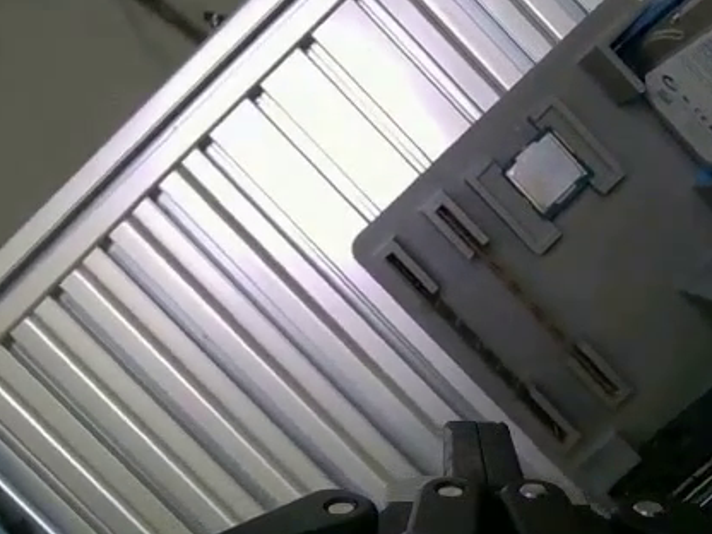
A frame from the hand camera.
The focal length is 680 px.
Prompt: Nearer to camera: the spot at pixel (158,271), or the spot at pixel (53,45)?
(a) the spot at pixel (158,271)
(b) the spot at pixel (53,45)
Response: (a) the spot at pixel (158,271)

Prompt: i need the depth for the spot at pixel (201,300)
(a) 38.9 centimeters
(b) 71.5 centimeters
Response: (a) 38.9 centimeters

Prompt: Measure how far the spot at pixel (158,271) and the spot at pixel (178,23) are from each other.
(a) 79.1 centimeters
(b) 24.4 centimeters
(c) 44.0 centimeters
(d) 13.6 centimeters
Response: (a) 79.1 centimeters

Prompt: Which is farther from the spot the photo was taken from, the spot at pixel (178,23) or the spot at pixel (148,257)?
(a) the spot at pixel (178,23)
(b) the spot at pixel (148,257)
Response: (a) the spot at pixel (178,23)

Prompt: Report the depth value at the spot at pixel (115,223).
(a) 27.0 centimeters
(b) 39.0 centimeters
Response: (b) 39.0 centimeters

